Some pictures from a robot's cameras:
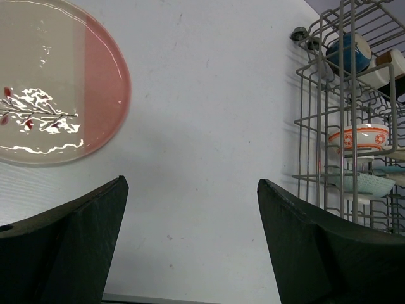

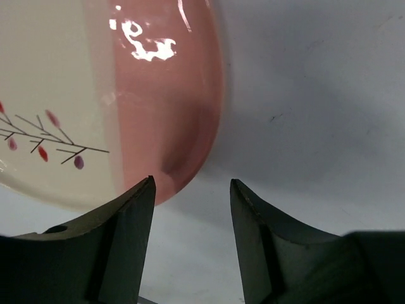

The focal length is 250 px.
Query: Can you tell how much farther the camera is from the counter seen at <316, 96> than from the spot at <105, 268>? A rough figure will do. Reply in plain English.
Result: It's 6 cm deeper.
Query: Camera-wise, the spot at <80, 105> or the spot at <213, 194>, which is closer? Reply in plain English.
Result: The spot at <80, 105> sits closer.
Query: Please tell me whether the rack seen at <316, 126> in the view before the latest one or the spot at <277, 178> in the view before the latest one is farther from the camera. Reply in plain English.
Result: The rack seen at <316, 126> in the view before the latest one.
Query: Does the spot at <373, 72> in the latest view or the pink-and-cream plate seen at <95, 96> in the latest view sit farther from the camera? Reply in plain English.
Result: Farther: the pink-and-cream plate seen at <95, 96> in the latest view
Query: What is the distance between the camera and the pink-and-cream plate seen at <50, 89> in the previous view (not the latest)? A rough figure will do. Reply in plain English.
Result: Approximately 30 cm.
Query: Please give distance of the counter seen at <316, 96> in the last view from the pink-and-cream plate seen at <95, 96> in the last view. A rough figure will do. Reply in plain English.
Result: About 12 cm apart.
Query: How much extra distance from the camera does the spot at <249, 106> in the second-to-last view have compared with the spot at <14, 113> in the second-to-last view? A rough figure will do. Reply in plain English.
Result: That's about 20 cm.
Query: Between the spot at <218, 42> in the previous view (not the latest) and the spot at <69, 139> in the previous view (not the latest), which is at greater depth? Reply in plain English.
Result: The more distant is the spot at <218, 42> in the previous view (not the latest).
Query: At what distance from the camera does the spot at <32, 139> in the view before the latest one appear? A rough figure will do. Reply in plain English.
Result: Around 28 cm.
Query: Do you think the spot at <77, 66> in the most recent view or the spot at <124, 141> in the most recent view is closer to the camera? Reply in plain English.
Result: The spot at <77, 66> in the most recent view is nearer.
